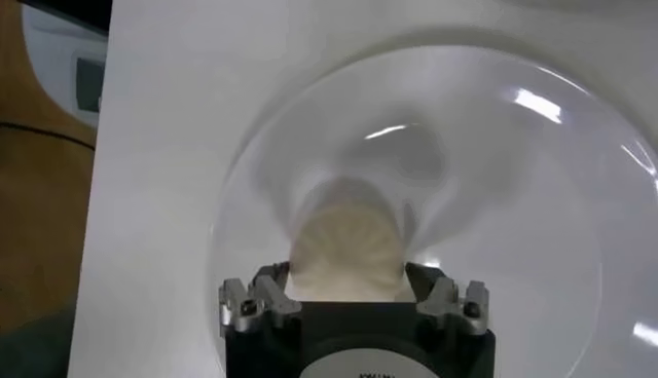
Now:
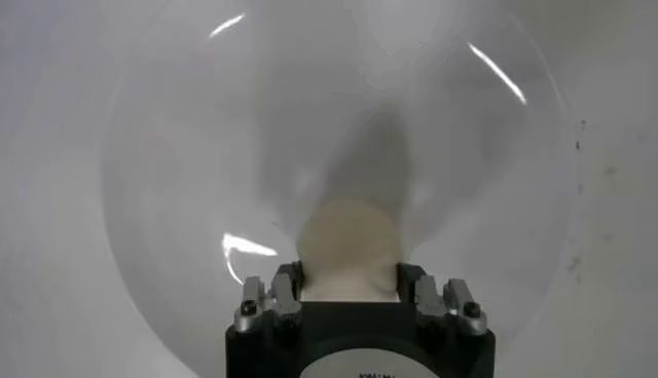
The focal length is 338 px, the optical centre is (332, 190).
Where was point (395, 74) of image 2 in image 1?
[498, 176]
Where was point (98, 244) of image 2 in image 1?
[195, 313]
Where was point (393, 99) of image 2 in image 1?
[493, 200]
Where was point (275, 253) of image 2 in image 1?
hidden
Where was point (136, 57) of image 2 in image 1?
[249, 153]
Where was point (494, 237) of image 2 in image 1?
[589, 348]
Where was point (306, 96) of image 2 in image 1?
[405, 191]
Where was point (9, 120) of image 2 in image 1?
[127, 193]
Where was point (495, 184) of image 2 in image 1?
[595, 295]
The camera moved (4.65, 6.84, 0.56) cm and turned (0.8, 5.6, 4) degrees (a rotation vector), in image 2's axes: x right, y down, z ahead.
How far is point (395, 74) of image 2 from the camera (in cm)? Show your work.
Match in image 1: (498, 176)
Lens distortion: small
Without the rotation = (498, 176) rotated by (-0.8, -5.6, -4) degrees = (458, 171)
Shift in y = 171 - 74 = 97 px
Pixels from centre = 171 - 190 = -19 px
Depth = (focal length * move down - pixels from centre * move ahead) / shift = (338 * 6.84 - (-19) * 0.56) / 97 = (2311.92 - (-10.64)) / 97 = 2322.56 / 97 = 23.9 cm
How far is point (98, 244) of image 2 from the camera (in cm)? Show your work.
Match in image 1: (195, 313)
Lens distortion: small
Without the rotation = (195, 313) rotated by (-0.8, -5.6, -4) degrees = (164, 335)
Shift in y = 335 - 244 = 91 px
Pixels from centre = 335 - 190 = 145 px
Depth = (focal length * move down - pixels from centre * move ahead) / shift = (338 * 6.84 - 145 * 0.56) / 91 = (2311.92 - 81.2) / 91 = 2230.72 / 91 = 24.5 cm
